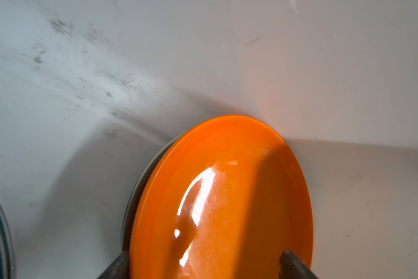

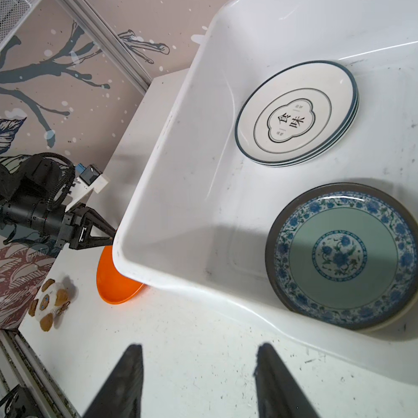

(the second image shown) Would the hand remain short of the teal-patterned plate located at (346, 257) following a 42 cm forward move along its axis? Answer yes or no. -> No
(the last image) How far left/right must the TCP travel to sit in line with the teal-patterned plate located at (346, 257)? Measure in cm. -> Right: 15.9 cm
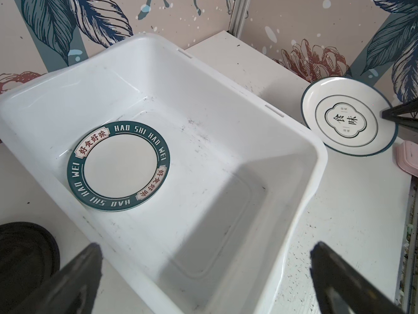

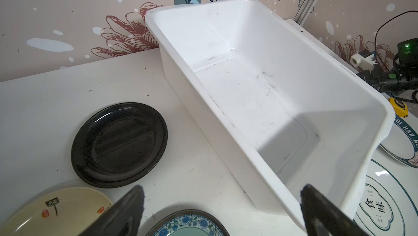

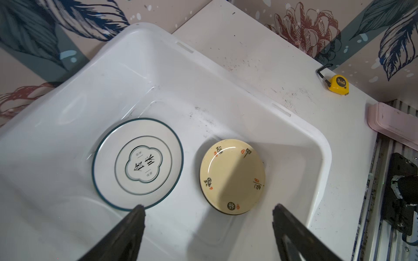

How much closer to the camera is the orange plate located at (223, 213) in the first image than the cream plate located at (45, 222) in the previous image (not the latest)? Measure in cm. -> 7.9 cm
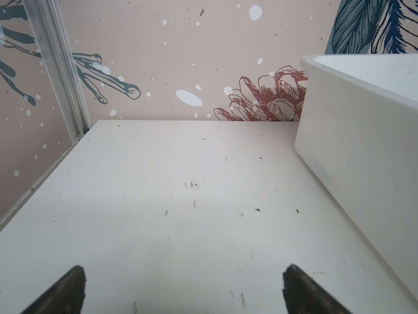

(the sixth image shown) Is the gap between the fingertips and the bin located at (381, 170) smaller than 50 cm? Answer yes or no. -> Yes
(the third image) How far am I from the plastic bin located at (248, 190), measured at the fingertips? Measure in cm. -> 36.0 cm
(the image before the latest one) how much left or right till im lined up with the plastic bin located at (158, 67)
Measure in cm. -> Left: 11.1 cm
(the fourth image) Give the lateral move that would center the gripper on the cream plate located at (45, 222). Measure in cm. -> Left: 24.2 cm
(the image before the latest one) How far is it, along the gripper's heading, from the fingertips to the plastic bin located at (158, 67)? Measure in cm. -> 30.4 cm
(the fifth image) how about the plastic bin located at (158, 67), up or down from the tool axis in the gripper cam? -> Up
